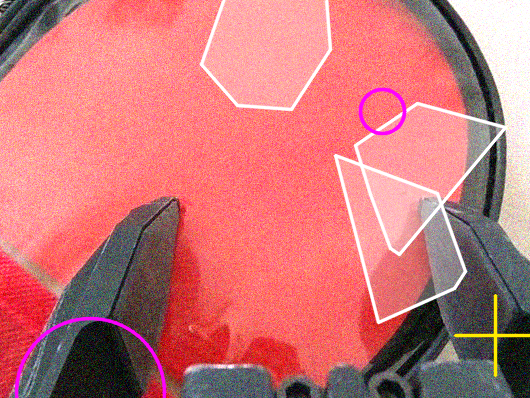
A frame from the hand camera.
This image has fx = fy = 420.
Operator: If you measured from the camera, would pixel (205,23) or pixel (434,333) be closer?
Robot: Pixel (434,333).
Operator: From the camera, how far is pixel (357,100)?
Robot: Approximately 13.9 cm.
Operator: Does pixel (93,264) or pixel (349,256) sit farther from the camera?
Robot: Pixel (349,256).
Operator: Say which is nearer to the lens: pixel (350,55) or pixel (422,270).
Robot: Pixel (422,270).
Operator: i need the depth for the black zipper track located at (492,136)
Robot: Approximately 13.6 cm.
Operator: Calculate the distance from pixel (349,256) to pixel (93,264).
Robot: Approximately 7.1 cm.
